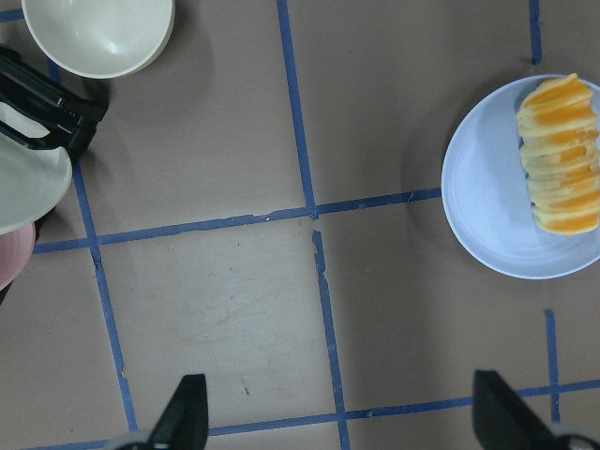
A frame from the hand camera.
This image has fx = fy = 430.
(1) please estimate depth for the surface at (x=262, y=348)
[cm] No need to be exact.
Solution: That's 49 cm.
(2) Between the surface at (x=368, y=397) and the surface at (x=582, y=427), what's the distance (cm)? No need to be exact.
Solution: Straight line: 25 cm.
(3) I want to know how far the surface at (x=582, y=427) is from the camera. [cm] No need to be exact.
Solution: Looks like 49 cm.
